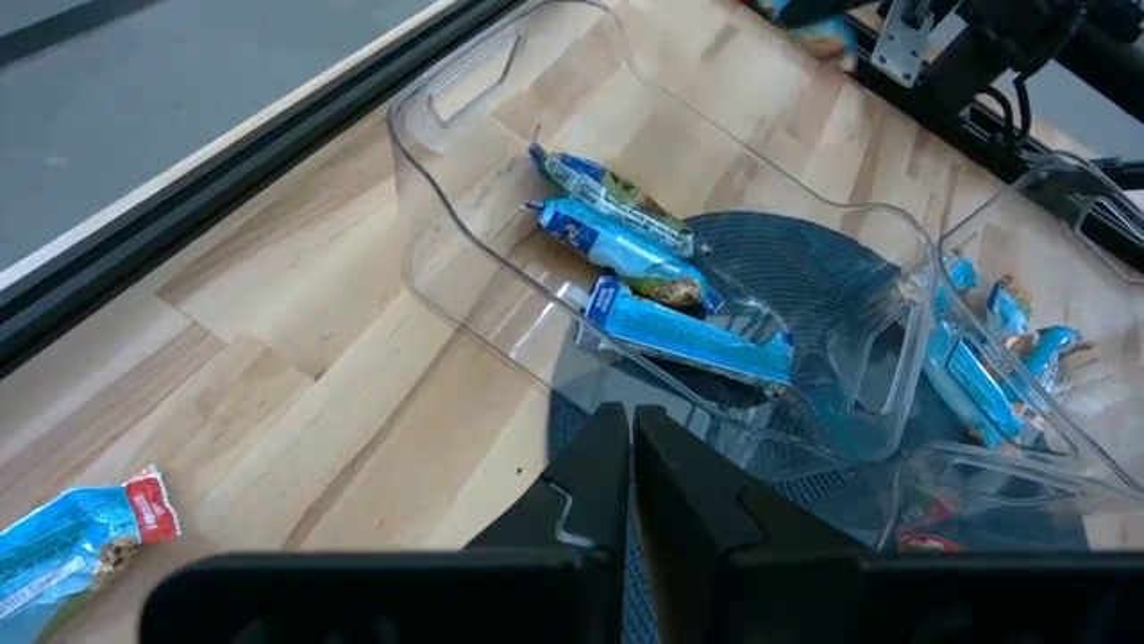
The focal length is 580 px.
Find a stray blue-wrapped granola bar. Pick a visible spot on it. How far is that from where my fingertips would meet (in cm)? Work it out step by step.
Where the fingertips would meet: pixel (631, 429), depth ≈ 11.0 cm
Stray blue-wrapped granola bar: pixel (68, 546), depth ≈ 20.6 cm
Forward = object depth - fingertip depth = 20.6 - 11.0 = 9.6 cm
Right of the fingertips ≈ -19.3 cm
Down from the fingertips ≈ 5.9 cm
Total distance = sqrt(forward^2 + right^2 + down^2) = sqrt(9.6^2 + (-19.3)^2 + 5.9^2) = 22.3 cm
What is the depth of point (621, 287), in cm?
33.0
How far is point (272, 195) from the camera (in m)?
0.316
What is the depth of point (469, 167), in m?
0.371
